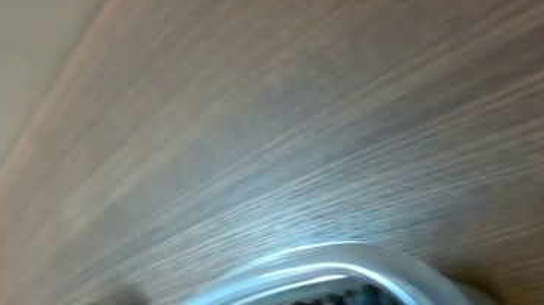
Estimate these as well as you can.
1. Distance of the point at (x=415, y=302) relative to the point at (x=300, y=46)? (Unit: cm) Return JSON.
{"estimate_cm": 16.6}
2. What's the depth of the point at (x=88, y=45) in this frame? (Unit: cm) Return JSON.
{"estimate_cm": 46.1}
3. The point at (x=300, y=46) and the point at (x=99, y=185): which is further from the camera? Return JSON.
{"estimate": "point at (x=99, y=185)"}
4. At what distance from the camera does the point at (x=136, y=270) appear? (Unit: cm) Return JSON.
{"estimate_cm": 37.8}
